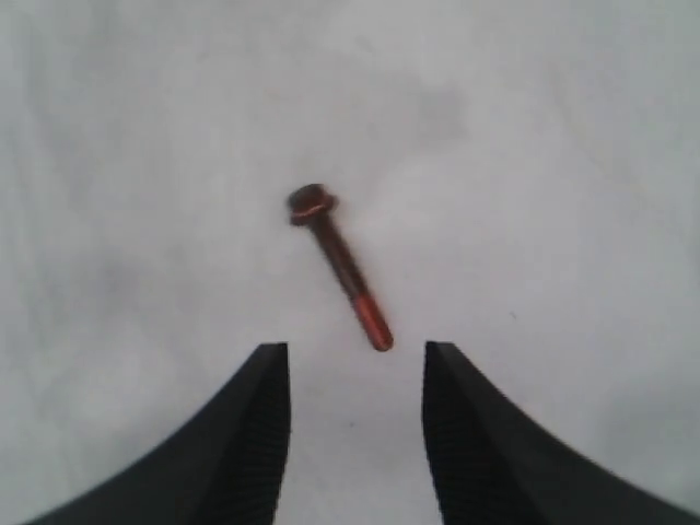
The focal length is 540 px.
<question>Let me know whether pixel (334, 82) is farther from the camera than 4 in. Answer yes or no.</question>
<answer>Yes</answer>
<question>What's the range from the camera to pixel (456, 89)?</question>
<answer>About 9.8 in</answer>
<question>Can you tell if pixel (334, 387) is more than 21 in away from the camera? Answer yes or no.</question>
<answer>No</answer>
